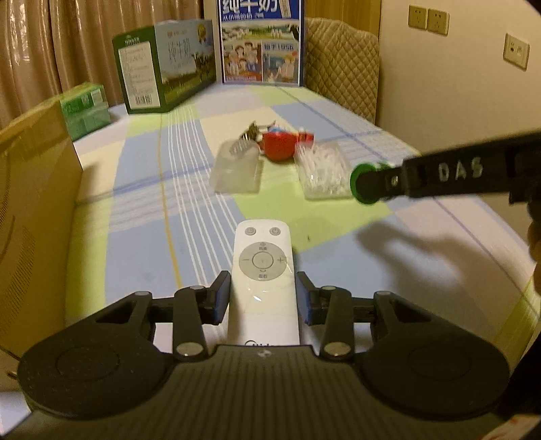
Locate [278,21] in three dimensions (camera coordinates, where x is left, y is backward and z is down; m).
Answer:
(-0.034, -0.491, -0.478)

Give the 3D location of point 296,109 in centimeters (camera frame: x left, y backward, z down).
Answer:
(-6.4, -47.6, -21.2)

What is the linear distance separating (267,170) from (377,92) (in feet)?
2.55

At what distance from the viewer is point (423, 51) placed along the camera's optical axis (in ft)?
2.01

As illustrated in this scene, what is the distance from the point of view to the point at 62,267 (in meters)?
0.19

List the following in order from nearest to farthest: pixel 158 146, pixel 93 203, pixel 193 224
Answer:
pixel 193 224
pixel 93 203
pixel 158 146

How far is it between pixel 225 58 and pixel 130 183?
488mm

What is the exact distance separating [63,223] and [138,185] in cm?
11.3

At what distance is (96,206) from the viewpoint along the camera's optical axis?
0.27 metres

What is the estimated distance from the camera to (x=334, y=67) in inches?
27.91

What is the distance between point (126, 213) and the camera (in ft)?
0.85

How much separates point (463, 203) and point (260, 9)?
606 millimetres

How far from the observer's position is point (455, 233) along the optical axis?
224 mm

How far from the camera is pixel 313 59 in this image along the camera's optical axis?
66.6 cm

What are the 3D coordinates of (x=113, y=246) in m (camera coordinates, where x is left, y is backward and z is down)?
(0.152, -0.222, 0.031)

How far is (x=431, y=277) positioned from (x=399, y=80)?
891 mm

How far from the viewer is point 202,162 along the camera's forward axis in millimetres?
332

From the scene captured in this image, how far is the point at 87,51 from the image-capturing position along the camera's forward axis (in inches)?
35.38

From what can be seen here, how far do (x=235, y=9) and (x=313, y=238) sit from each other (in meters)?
0.61

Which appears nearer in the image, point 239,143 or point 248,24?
point 239,143

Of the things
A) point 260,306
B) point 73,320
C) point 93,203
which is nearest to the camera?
point 260,306

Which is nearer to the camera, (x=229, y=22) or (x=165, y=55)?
(x=165, y=55)

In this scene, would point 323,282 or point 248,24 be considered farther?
point 248,24
